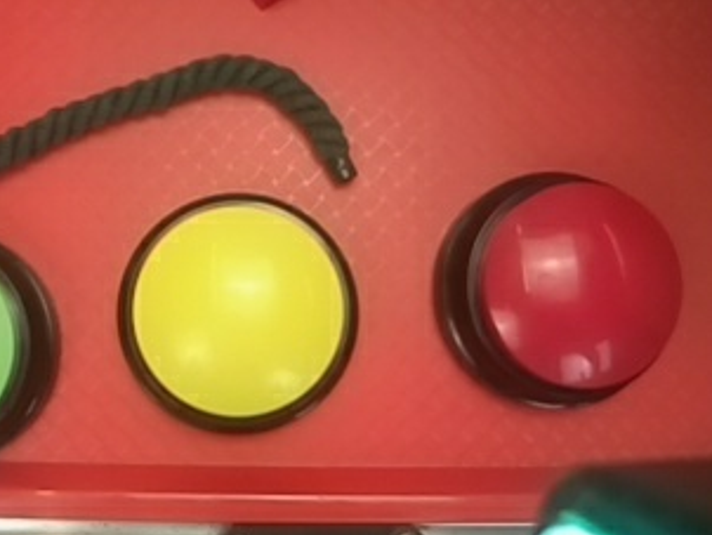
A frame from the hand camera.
the point at <710, 258> camera depth: 32.5 cm
the yellow button at <239, 314> range from camera: 25.7 cm
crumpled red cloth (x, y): Crumpled red cloth not found
